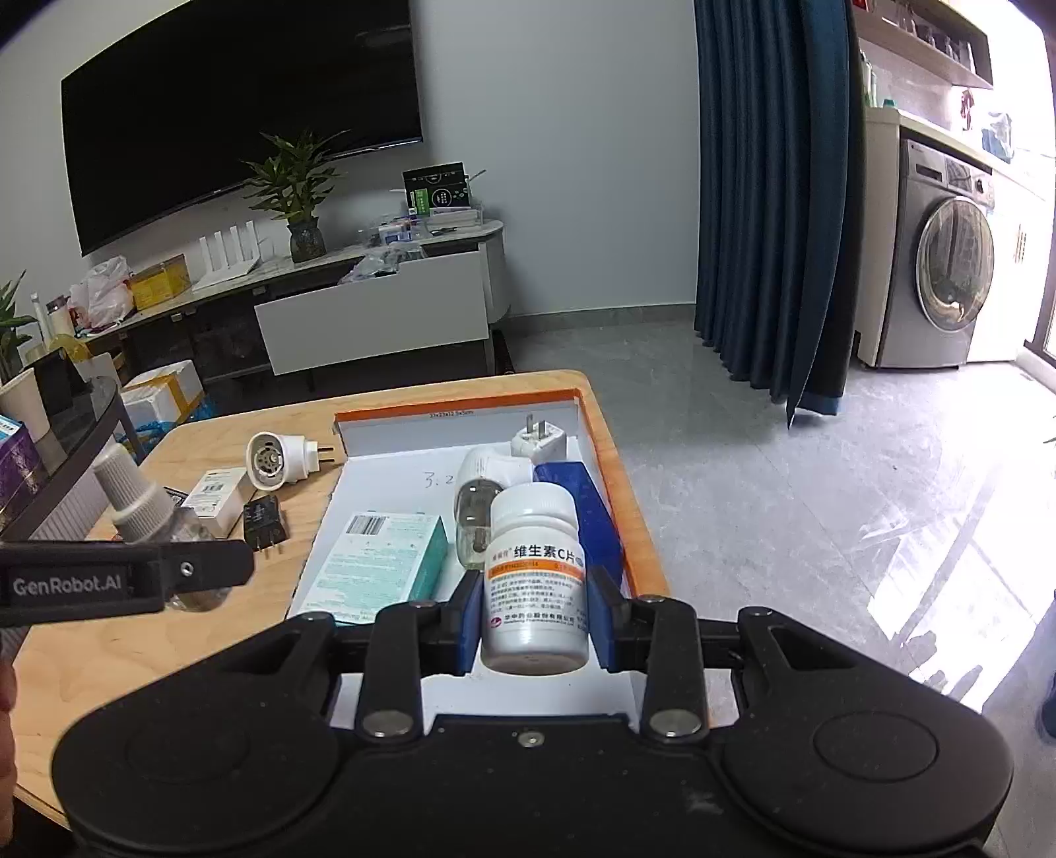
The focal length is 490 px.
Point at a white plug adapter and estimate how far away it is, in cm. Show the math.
Position in the image: (538, 442)
Edge pixels: (516, 433), (566, 452)
Apparent size = √((566 - 516)² + (452 - 433)²) = 53 px
Real size ≈ 4.3 cm
Depth = focal length · real size / apparent size = 490 · 4.3 / 53 = 39.8 cm
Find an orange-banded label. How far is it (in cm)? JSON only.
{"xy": [536, 574], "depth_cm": 12.7}
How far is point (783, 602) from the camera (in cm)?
73.0
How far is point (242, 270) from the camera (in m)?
1.304
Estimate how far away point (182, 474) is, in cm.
47.3
